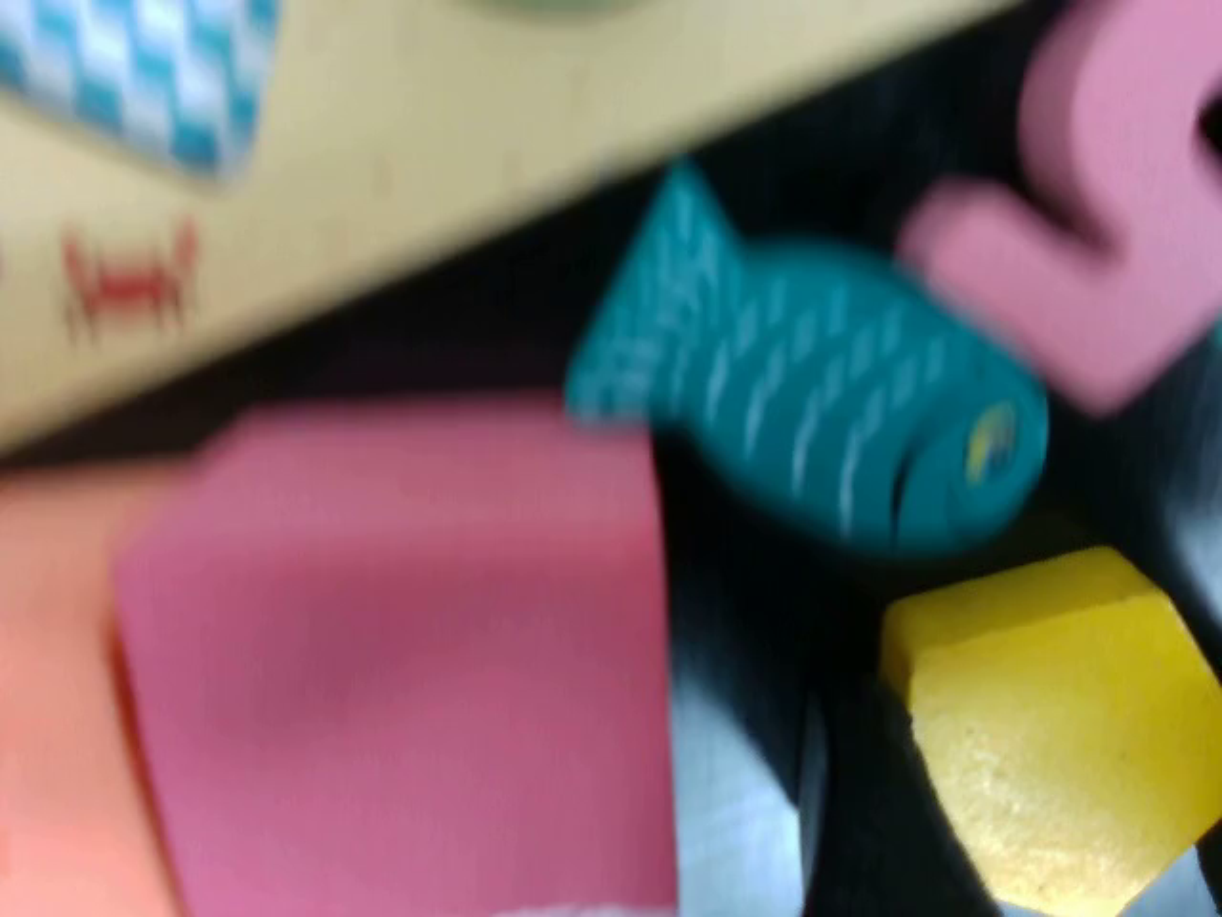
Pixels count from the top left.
Quick one: is the teal fish under 6 cm wide? -> yes
The teal fish is how far from the camera? Tell me briefly. -> Roughly 10 cm.
Looking at this picture, how long is the teal fish? Tell me briefly. -> 4 cm end to end.
What is the direct line distance between the pink numeral located at (1110, 232) and the pink block located at (401, 648)? Tell me briefly. -> roughly 7 cm
